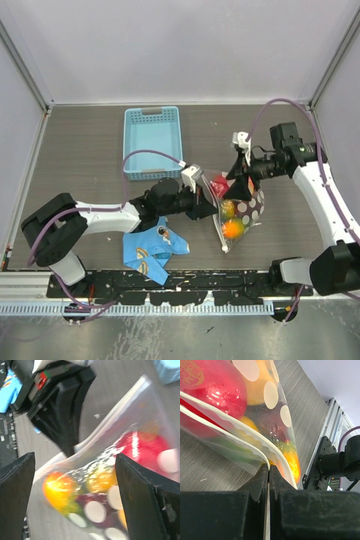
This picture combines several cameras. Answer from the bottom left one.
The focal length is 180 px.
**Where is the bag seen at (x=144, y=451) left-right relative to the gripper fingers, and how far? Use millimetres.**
Right: 89 mm.

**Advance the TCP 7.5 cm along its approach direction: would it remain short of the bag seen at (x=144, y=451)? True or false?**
False.

